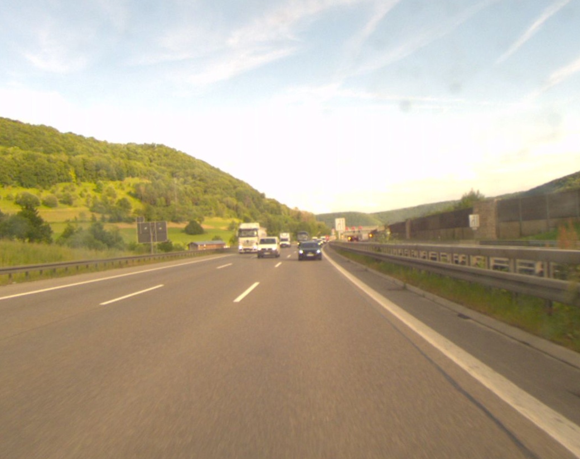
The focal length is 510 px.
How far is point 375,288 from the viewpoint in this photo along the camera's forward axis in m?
16.5

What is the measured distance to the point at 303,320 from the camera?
1045cm

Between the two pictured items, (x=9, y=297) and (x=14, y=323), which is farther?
(x=9, y=297)

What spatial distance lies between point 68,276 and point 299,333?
20848 millimetres

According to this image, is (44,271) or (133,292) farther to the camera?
(44,271)

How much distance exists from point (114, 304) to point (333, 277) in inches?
400

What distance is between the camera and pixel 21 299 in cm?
1624

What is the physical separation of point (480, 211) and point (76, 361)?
224 feet

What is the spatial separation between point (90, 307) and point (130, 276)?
12.3 metres

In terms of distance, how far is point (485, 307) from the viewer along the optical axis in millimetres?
9400

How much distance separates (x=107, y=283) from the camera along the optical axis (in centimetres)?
2145

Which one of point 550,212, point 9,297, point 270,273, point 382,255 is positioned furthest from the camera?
point 550,212

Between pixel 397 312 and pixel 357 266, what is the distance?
58.9ft

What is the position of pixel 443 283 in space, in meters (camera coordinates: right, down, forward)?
(4.20, 1.50, 13.85)

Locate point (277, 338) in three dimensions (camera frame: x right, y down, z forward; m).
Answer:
(-0.22, 1.87, 8.70)

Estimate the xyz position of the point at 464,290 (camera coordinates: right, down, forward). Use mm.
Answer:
(4177, 1467, 12024)

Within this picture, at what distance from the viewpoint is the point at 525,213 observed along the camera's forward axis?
59605mm

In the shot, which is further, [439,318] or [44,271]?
[44,271]

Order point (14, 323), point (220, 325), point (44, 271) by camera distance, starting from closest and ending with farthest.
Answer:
point (220, 325) → point (14, 323) → point (44, 271)

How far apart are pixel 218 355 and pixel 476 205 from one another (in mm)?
67932

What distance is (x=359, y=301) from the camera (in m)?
13.2

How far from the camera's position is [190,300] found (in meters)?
14.5

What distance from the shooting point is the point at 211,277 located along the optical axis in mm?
22908
